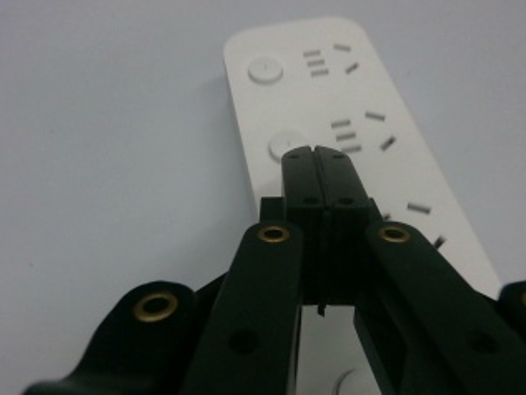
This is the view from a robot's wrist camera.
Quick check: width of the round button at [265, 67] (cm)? Close to 1.4 centimetres.
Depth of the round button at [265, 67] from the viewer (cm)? It's about 15.6 centimetres away.
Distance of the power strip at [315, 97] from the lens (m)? 0.151 metres from the camera.
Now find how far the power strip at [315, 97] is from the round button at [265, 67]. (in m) That's roughly 0.026 metres.
